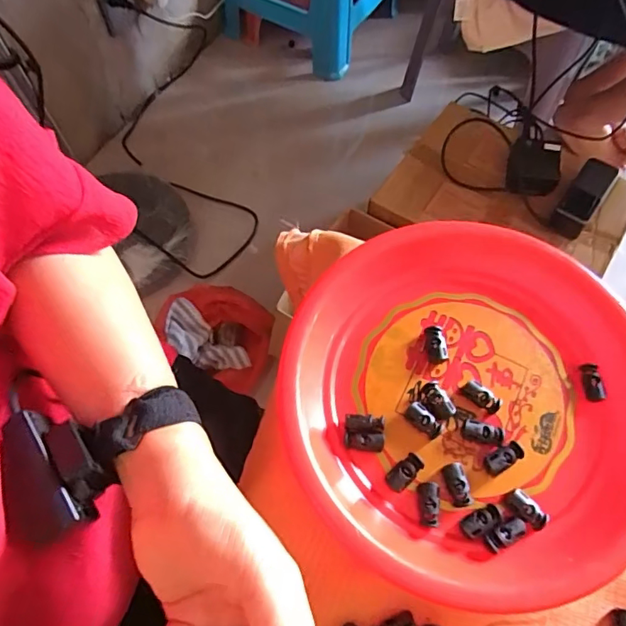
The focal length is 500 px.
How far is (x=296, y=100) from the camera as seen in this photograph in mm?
1214

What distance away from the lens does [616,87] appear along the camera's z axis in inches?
38.23

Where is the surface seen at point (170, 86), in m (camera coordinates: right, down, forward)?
(-0.338, -0.537, 1.185)

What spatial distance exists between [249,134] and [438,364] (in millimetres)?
994

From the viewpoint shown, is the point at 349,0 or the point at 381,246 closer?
the point at 381,246

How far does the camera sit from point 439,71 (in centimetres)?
125.2

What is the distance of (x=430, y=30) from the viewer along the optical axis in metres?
1.144

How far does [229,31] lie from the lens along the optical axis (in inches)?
49.63

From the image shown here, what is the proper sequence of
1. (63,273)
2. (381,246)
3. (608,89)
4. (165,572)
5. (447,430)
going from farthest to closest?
(608,89) > (381,246) > (447,430) > (63,273) > (165,572)

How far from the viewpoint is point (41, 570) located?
30.3 cm

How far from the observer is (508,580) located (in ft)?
0.977

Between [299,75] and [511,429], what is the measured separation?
1.136 metres

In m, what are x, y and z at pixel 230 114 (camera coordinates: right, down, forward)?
(-0.197, -0.477, 1.203)

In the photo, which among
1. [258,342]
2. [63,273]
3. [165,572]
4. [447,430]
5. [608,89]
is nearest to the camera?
[165,572]

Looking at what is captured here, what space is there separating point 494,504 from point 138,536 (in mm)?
220

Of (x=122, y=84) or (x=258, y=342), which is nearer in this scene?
(x=258, y=342)

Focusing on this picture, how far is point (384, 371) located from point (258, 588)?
0.178 m

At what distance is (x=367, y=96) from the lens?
48.28 inches

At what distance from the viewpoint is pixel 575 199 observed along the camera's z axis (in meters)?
0.815

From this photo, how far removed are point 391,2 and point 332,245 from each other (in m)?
1.129

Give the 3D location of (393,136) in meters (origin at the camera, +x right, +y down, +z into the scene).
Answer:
(0.186, -0.412, 1.163)

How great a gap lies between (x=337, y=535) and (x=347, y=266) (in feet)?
0.606
